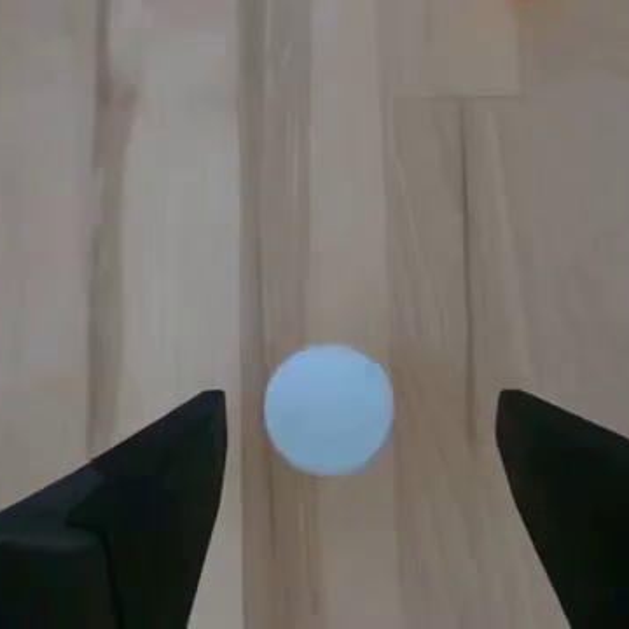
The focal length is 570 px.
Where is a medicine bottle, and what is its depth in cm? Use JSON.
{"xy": [327, 406], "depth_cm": 11.5}
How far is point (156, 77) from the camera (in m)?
0.18
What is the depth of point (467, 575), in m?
0.17
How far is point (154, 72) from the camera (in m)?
0.18
